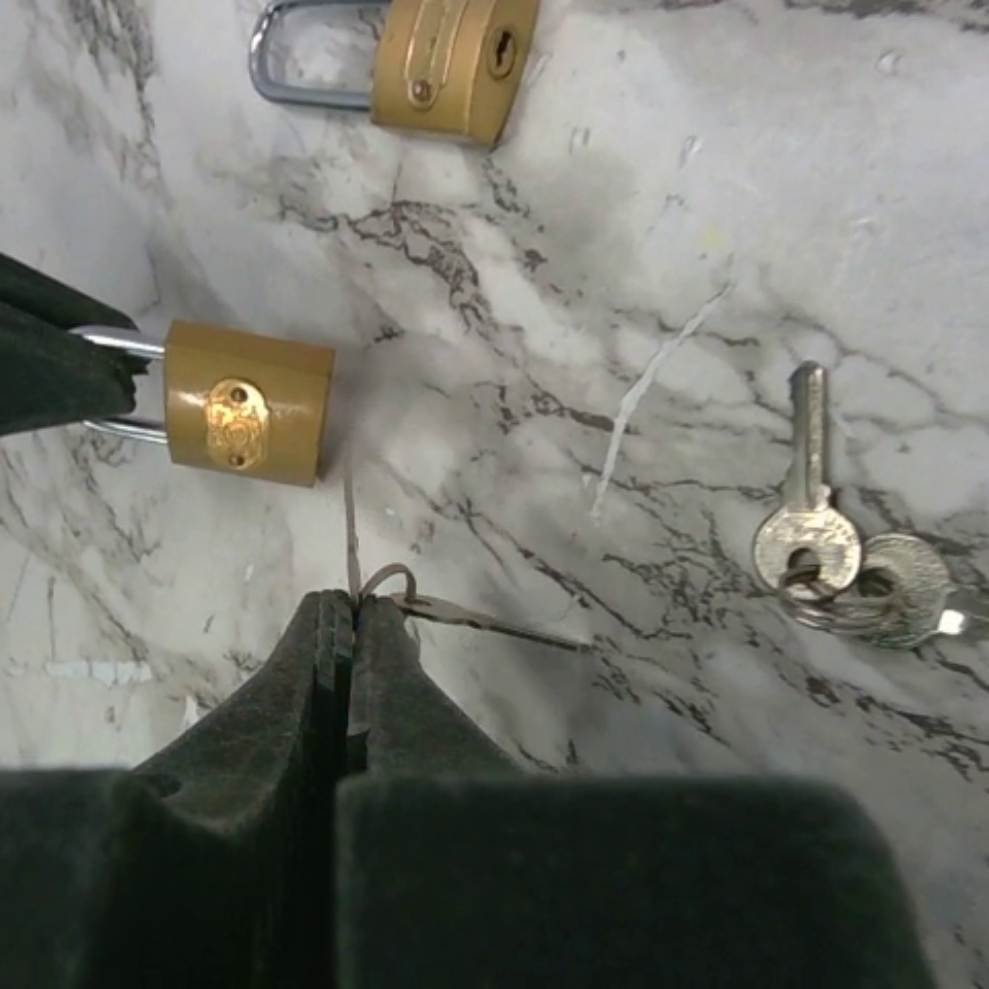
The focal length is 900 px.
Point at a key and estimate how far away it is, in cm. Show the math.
Location: (806, 526)
Opposite edges: (807, 551), (819, 366)
Size in the image = √((819 − 807)² + (551 − 366)²) = 185 px
Real size ≈ 2.7 cm
Depth = focal length × real size ÷ size in the image = 900 × 2.7 ÷ 185 = 13.1 cm
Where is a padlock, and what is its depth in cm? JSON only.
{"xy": [242, 380], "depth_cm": 16.7}
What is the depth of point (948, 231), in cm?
11.8
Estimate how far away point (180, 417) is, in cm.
17.4
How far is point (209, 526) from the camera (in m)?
0.223
